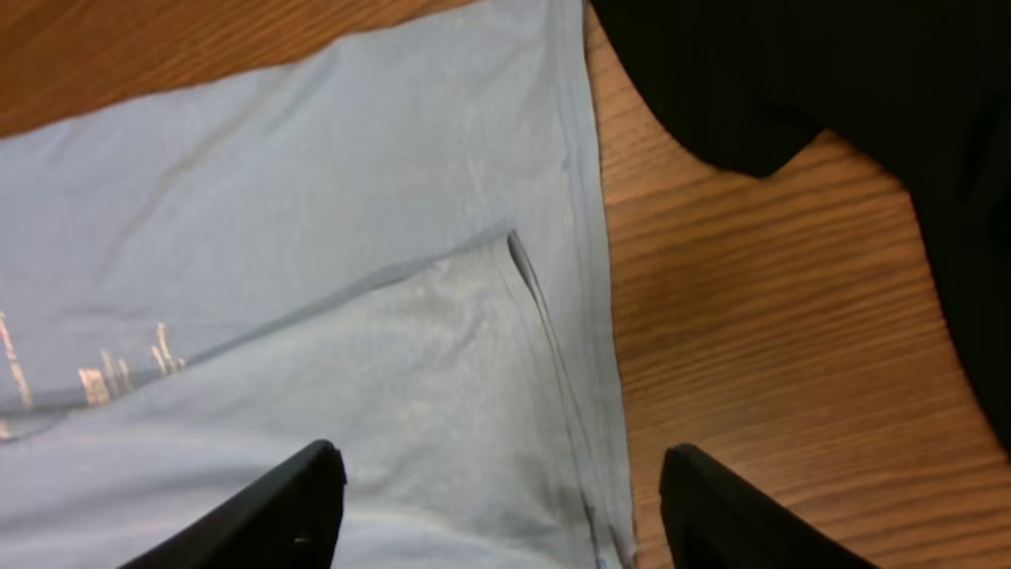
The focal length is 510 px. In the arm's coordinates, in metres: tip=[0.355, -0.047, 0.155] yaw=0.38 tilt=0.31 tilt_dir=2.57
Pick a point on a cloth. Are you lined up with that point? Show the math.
Cloth: at (318, 285)
Going straight down, the gripper lands at: (562, 296)
Offset right in the image ≈ -0.133 m
Offset up in the image ≈ -0.001 m
Image right, in the arm's axes = (cos(yaw), sin(yaw)) = (cos(0.38), sin(0.38)) = (0.929, 0.371)
Image up, in the arm's axes = (-sin(yaw), cos(yaw)) = (-0.371, 0.929)
Move = offset right × image right + offset up × image up = -0.133 × (0.929, 0.371) + (-0.001) × (-0.371, 0.929) = (-0.123, -0.050) m
Target = tip + move = (0.355, -0.047) + (-0.123, -0.050) = (0.232, -0.097) m
Length of the move = √((-0.123)² + (-0.050)²) = 0.133 m
Lined up (within 0.02 m)? 0.133 ≥ 0.02, so no
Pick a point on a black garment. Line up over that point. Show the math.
Black garment: at (822, 79)
Going straight down, the gripper lands at: (562, 296)
Offset right in the image ≈ 0.103 m
Offset up in the image ≈ 0.097 m
Image right, in the arm's axes = (cos(yaw), sin(yaw)) = (cos(0.38), sin(0.38)) = (0.929, 0.371)
Image up, in the arm's axes = (-sin(yaw), cos(yaw)) = (-0.371, 0.929)
Move = offset right × image right + offset up × image up = 0.103 × (0.929, 0.371) + 0.097 × (-0.371, 0.929) = (0.060, 0.128) m
Target = tip + move = (0.355, -0.047) + (0.060, 0.128) = (0.415, 0.081) m
Length of the move = √(0.060² + 0.128²) = 0.141 m
Lined up before the move (within 0.02 m)? 0.141 ≥ 0.02, so no
